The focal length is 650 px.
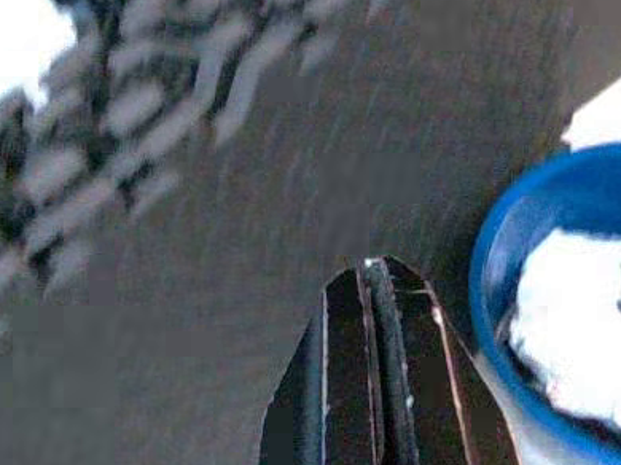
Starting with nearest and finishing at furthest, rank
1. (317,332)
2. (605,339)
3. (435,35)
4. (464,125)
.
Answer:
(317,332)
(435,35)
(464,125)
(605,339)

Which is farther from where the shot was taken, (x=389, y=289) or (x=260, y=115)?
(x=260, y=115)

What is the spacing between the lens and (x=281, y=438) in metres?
0.078

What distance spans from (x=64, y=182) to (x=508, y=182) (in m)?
0.426

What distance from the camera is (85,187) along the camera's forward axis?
30.8cm

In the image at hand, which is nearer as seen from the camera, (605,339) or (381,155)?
(381,155)

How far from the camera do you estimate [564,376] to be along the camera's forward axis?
24.07 inches

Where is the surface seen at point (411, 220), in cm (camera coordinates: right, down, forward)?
(7.7, -1.0, 50.4)

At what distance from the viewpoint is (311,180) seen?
385 millimetres

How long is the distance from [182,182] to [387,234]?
207mm

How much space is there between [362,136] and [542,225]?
329 millimetres

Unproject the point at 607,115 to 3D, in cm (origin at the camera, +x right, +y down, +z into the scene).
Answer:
(41.7, -16.4, 90.0)

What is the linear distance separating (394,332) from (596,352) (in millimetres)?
585

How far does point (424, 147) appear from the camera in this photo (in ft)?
1.483

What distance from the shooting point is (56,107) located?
325 mm

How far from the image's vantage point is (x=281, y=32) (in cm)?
33.4

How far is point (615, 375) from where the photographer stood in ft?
1.937

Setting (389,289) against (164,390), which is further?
(164,390)

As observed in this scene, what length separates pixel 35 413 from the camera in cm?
34.1

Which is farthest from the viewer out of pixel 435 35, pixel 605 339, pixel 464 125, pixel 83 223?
pixel 605 339

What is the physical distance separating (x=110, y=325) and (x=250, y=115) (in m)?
0.129

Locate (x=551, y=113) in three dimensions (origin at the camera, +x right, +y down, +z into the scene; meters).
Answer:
(0.221, -0.109, 0.590)

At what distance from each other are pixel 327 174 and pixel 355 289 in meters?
0.298
